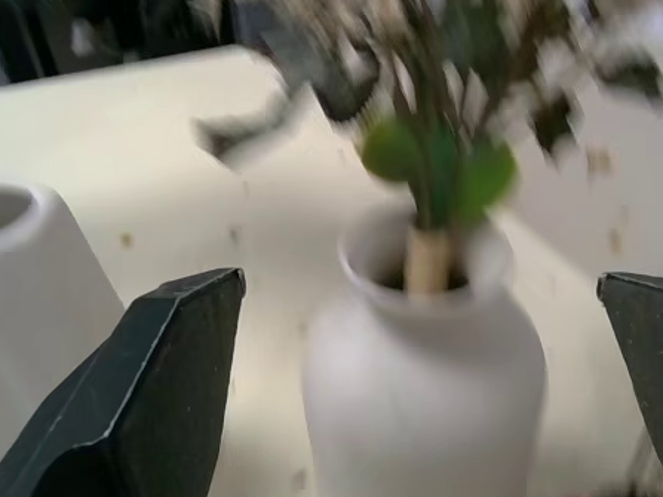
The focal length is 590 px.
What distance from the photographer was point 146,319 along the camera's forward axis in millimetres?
75

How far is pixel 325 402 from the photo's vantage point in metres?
0.194

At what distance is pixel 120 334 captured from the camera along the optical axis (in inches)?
2.86

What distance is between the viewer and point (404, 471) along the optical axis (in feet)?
0.614

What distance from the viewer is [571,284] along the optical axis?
36.7 centimetres

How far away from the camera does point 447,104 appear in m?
0.153

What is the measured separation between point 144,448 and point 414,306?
0.112 meters

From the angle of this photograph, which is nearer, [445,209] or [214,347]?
[214,347]

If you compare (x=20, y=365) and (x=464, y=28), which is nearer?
(x=464, y=28)

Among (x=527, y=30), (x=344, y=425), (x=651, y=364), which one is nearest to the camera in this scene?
(x=651, y=364)

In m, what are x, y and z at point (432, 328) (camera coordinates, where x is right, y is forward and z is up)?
(0.029, 0.169, -0.023)

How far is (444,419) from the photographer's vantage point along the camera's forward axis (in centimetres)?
17.4

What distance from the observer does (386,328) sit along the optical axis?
0.577ft

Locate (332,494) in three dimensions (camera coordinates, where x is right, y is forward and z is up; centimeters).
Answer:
(0.1, 21.7, -9.0)

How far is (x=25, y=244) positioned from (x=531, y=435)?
0.561 ft

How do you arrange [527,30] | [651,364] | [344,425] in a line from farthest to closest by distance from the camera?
[344,425] > [527,30] > [651,364]

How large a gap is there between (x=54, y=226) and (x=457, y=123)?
12.5cm

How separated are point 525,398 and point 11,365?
0.530ft

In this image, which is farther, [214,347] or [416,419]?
[416,419]

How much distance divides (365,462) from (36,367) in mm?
108

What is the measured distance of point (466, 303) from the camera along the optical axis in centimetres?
16.7

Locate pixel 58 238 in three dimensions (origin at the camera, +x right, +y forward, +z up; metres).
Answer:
(-0.084, 0.187, 0.003)
